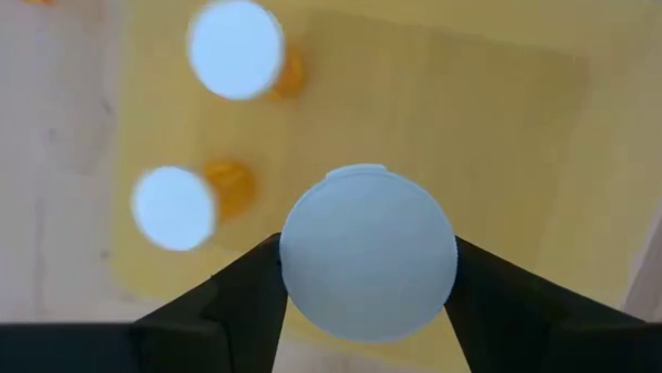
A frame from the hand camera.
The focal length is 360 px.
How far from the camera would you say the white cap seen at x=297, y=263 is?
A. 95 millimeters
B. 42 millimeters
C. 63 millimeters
A.
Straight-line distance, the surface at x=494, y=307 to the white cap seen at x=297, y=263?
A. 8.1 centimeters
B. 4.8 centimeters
B.
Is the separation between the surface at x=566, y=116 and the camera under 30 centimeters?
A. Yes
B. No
A.
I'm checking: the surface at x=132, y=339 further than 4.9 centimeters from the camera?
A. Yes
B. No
B.
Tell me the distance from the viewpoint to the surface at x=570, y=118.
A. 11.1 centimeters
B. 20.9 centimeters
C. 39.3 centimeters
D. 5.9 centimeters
B.
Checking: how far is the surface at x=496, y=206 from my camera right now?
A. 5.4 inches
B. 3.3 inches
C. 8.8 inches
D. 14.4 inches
C.
